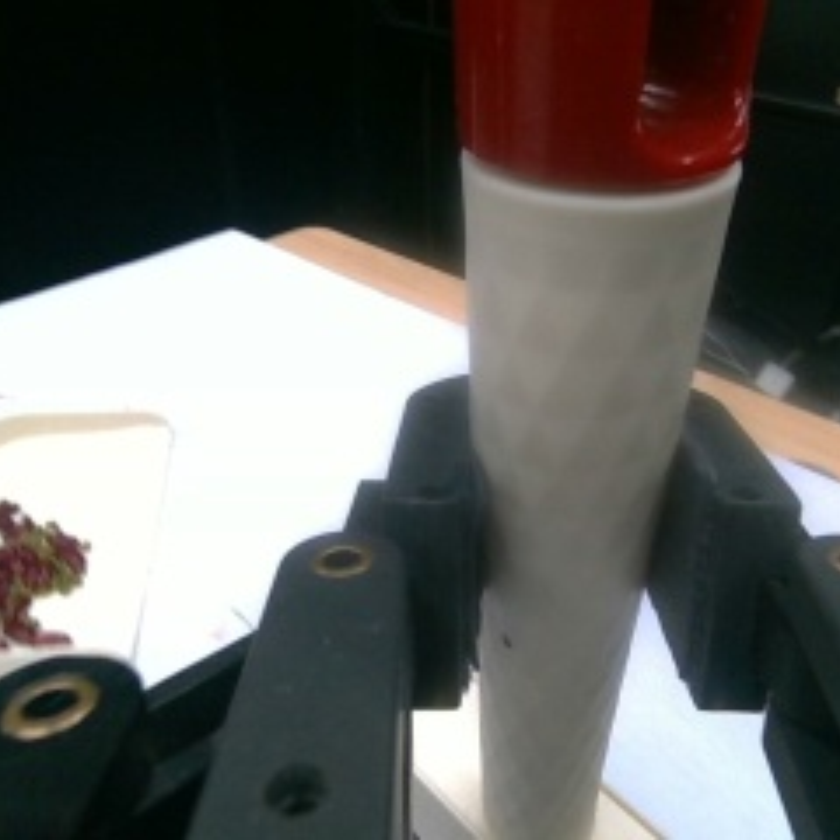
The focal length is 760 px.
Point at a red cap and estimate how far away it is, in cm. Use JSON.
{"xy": [603, 82], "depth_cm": 5.5}
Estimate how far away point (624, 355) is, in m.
0.07
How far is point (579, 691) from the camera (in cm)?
10.3
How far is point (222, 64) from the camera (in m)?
1.29
